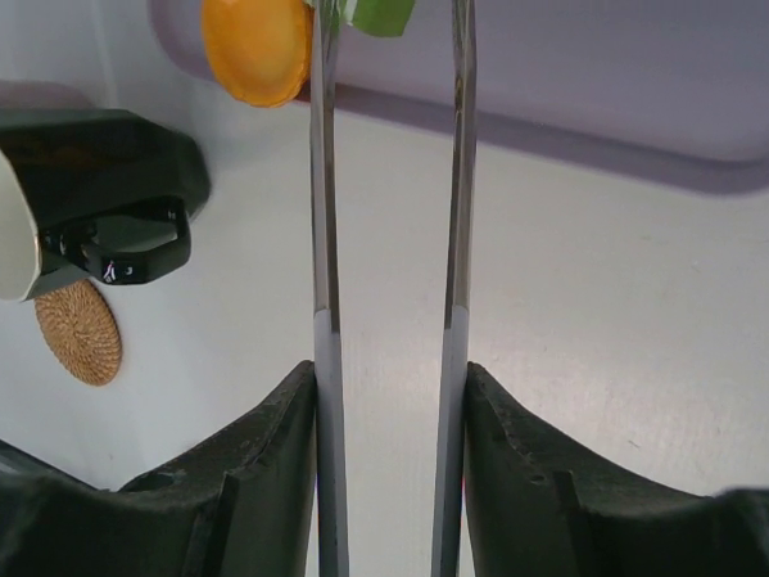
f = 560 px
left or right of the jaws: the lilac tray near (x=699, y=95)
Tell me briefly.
I'm going with right.
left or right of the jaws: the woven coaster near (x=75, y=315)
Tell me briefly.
I'm going with left.
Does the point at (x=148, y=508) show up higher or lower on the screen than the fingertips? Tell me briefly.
In the image, the point at (x=148, y=508) appears lower than the fingertips.
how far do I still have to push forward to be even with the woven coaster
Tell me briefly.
The woven coaster is 7.2 in ahead.
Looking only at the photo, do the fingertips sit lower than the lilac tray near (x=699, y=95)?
Yes.
